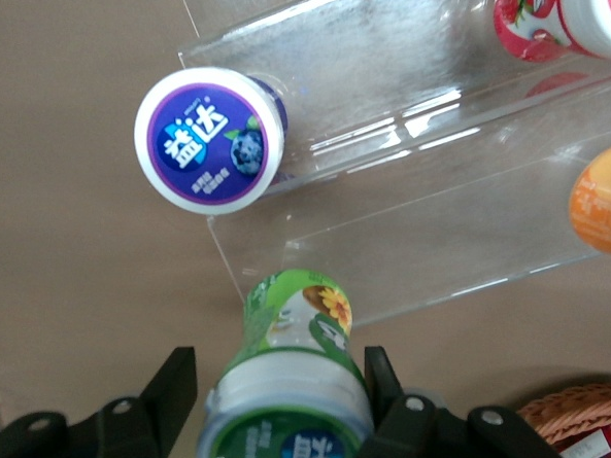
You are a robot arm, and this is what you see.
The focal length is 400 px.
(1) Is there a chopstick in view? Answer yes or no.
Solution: No.
(2) What's nearer the camera in this picture, the point at 384,121 or the point at 336,424?
Solution: The point at 336,424.
(3) Do you have the green gum in sight? Answer yes or no.
Solution: Yes.
